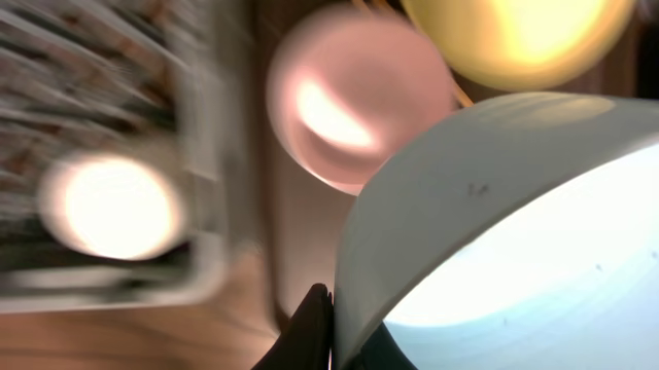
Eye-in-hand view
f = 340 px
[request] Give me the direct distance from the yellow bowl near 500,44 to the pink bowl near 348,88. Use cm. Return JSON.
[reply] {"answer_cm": 13.3}
